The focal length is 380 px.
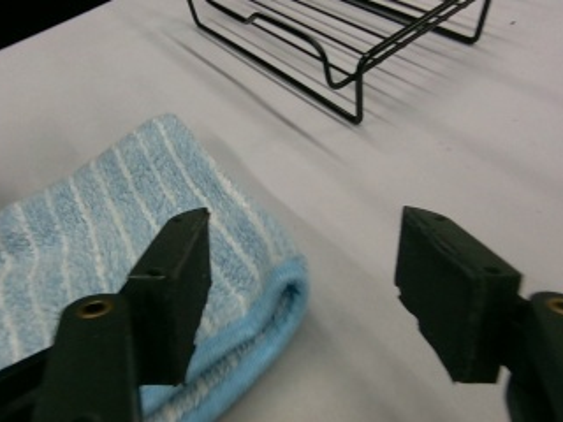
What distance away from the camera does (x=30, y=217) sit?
0.188 metres

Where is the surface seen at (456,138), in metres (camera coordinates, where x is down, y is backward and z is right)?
(-0.040, -0.210, 0.095)

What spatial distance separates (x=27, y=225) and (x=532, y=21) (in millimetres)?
337

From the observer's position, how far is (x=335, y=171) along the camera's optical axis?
0.208 meters

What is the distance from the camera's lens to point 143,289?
0.223 feet

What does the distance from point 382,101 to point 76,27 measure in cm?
32.0

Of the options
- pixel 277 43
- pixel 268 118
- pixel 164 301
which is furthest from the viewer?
pixel 277 43

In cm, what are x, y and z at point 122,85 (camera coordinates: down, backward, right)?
(-9.8, -29.4, -12.4)

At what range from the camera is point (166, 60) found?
307 mm

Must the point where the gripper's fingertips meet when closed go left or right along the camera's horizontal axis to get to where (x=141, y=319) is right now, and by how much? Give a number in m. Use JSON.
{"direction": "left", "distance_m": 0.031}

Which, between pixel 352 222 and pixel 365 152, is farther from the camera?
pixel 365 152

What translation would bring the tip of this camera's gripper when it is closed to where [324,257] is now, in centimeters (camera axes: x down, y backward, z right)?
(1.3, -6.4, 1.4)

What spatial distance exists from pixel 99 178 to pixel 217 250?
84 millimetres

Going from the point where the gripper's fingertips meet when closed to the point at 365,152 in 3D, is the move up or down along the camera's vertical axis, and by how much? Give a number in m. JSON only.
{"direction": "up", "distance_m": 0.041}

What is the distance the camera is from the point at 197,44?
31.5cm

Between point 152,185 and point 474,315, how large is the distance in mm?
161

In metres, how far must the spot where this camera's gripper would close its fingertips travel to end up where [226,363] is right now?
0.058

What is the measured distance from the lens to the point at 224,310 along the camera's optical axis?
0.144 meters

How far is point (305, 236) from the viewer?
185 millimetres

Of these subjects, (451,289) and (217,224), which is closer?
(451,289)

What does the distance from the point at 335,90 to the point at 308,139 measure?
4.8cm

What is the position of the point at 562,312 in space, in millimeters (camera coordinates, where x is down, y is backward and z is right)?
(17, -65, 47)

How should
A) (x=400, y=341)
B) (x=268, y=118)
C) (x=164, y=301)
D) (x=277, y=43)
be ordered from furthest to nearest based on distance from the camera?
(x=277, y=43) → (x=268, y=118) → (x=400, y=341) → (x=164, y=301)

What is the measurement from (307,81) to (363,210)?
0.115m

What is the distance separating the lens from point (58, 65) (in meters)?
0.329

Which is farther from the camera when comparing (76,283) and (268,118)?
(268,118)

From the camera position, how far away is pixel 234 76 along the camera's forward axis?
27.8 cm
